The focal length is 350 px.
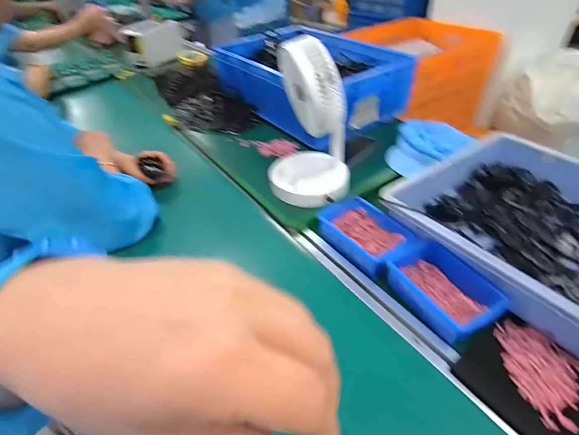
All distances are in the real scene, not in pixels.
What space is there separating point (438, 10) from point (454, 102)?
83.9cm

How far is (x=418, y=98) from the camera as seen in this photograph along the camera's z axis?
130.2 cm

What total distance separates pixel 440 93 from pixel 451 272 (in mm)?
968

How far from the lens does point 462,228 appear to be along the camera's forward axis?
2.026 ft

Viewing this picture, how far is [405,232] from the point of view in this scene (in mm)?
578

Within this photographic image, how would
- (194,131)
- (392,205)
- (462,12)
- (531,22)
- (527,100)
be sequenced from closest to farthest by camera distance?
(392,205) < (194,131) < (527,100) < (531,22) < (462,12)

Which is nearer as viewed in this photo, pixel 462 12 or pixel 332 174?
pixel 332 174

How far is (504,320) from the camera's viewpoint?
0.483 metres

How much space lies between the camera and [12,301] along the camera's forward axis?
13.4 cm

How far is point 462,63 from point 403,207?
3.032 ft

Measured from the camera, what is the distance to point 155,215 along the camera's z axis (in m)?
0.664

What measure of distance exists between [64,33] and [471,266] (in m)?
1.987

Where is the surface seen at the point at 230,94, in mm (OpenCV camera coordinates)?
(-176, -369, 1036)

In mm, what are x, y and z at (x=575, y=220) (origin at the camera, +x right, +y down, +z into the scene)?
(496, 6, 599)

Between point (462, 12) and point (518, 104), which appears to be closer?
point (518, 104)

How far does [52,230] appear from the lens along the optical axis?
1.809 feet

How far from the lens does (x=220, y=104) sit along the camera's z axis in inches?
37.22

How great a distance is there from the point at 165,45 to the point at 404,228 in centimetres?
136.0

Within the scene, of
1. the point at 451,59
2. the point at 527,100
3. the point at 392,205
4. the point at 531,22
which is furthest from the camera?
the point at 531,22

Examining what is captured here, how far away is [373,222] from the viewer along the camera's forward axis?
620mm

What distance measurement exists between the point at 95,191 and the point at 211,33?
201.8cm

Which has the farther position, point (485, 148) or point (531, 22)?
point (531, 22)

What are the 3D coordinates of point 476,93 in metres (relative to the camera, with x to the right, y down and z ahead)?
(0.719, -0.475, 1.323)
